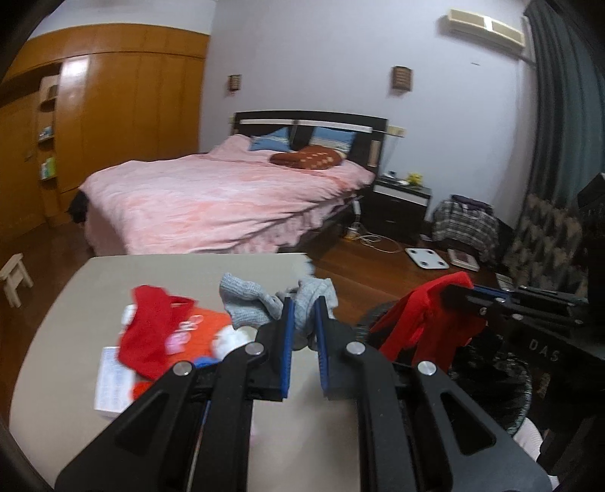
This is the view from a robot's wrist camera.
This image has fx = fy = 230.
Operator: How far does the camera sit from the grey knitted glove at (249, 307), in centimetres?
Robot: 13
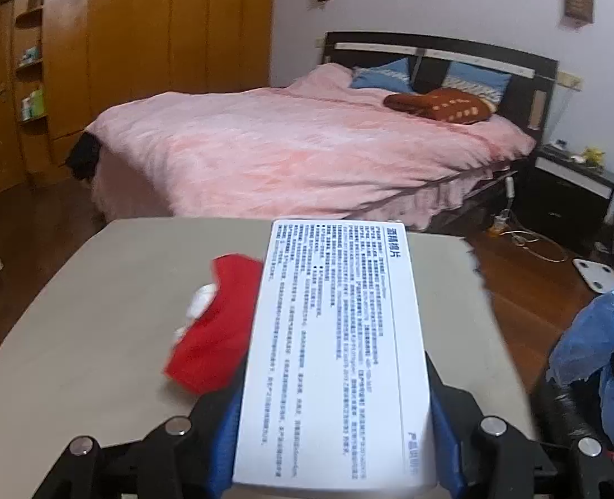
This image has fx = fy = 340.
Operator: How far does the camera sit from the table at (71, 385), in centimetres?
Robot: 25
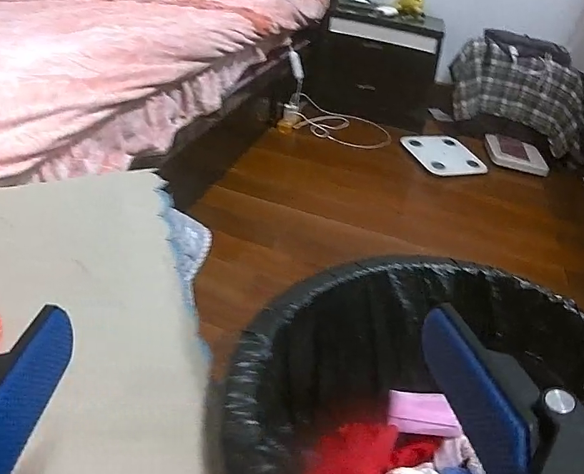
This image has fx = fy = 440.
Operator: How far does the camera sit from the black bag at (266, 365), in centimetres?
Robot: 27
